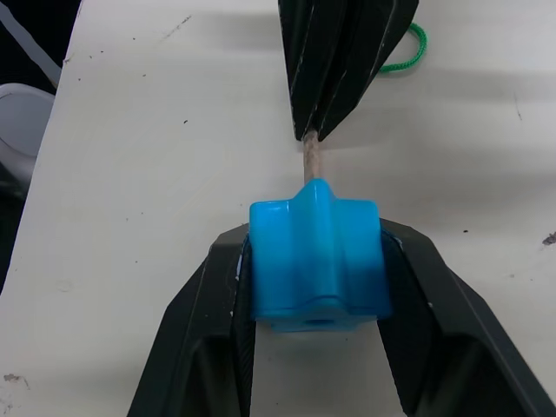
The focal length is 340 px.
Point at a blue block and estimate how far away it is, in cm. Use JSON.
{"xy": [317, 264], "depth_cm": 7.1}
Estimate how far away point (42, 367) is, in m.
0.09
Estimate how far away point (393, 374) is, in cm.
7.4
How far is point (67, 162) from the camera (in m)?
0.12
